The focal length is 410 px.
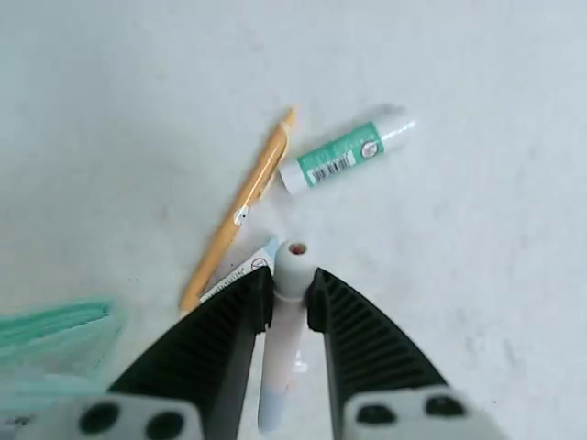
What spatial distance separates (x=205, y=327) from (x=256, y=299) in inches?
0.74

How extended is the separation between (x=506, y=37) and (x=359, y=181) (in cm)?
12.7

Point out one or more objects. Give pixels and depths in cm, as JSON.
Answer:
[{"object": "orange pen", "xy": [249, 196], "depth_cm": 26.0}, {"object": "white pen", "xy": [291, 266], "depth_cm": 12.8}, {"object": "green-and-white glue stick", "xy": [343, 156], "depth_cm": 25.4}]

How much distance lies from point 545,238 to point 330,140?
0.148 metres

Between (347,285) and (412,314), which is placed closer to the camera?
(347,285)

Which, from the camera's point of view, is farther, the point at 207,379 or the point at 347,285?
the point at 347,285

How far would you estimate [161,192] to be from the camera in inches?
10.87

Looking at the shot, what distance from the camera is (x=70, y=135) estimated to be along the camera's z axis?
28.1 centimetres

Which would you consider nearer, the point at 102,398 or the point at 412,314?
the point at 102,398

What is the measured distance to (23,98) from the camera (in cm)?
28.4

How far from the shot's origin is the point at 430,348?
273mm

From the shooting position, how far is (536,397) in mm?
257

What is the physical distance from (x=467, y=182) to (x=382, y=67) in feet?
0.300

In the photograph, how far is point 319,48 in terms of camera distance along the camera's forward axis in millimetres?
266

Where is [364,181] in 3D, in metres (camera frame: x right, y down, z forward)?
(0.040, -0.025, 0.269)

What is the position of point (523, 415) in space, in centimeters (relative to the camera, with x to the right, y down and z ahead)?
(13.7, 12.2, 25.8)

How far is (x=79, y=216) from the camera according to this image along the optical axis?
0.921ft

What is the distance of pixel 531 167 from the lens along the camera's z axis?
0.261 metres
